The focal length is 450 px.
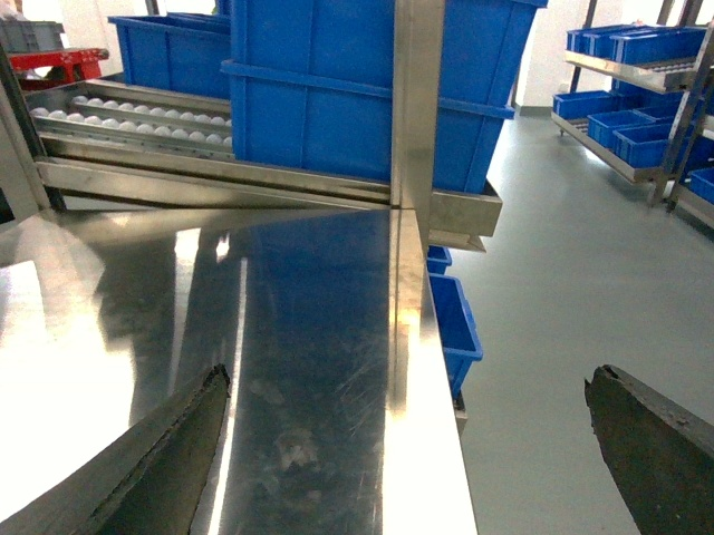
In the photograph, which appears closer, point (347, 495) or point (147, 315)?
point (347, 495)

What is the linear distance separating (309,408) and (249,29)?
1.993 ft

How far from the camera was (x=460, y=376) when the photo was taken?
1.04 meters

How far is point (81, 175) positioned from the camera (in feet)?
2.38

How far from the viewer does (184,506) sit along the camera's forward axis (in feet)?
0.28

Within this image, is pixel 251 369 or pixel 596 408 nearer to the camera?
pixel 596 408

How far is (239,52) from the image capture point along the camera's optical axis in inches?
27.79

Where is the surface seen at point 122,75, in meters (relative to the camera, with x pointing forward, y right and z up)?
(1.210, -0.660, 0.555)

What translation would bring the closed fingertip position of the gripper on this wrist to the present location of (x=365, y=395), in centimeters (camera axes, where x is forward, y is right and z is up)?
(27.4, -0.8, -7.6)

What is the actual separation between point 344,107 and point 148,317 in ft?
1.51

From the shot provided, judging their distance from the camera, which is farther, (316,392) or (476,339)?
(476,339)

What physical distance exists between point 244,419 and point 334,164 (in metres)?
0.54

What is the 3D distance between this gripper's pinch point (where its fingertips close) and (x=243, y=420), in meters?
0.29

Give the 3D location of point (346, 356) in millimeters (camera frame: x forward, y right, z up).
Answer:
(418, -17, -73)

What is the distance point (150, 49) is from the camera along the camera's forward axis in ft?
3.67

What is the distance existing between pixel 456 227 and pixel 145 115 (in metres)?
0.76

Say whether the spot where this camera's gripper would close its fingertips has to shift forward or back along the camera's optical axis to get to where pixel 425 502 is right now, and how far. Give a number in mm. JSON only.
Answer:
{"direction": "forward", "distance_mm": 190}

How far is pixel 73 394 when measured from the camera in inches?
14.83

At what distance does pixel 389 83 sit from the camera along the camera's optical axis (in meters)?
0.71

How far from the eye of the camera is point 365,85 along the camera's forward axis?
0.71 metres

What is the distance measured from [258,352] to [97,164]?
539 mm

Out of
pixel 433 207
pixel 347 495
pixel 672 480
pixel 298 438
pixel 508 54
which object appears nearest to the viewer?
pixel 672 480

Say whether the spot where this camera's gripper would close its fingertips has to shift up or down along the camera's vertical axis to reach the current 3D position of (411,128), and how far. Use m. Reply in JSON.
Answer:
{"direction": "up", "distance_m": 0.244}

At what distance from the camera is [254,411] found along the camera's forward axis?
1.181 feet

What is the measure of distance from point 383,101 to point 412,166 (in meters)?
0.13

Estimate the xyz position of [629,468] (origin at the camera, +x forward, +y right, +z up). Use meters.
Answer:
(0.084, 0.050, -0.036)

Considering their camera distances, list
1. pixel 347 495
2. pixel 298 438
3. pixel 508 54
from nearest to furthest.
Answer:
1. pixel 347 495
2. pixel 298 438
3. pixel 508 54
